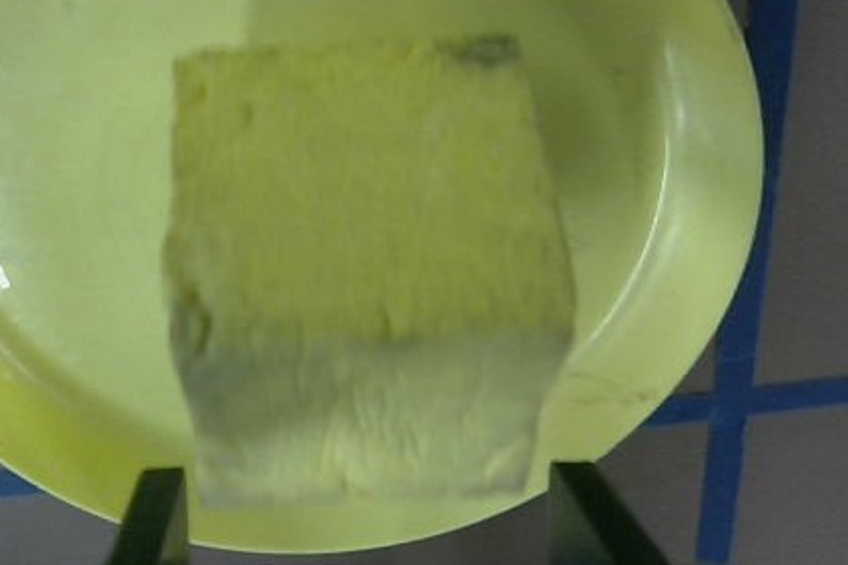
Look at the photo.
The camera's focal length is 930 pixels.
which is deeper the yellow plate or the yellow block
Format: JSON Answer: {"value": "yellow plate"}
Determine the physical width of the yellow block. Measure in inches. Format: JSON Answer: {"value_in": 2.4}
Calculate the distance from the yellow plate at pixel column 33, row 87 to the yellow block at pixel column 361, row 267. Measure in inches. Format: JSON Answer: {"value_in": 3.5}
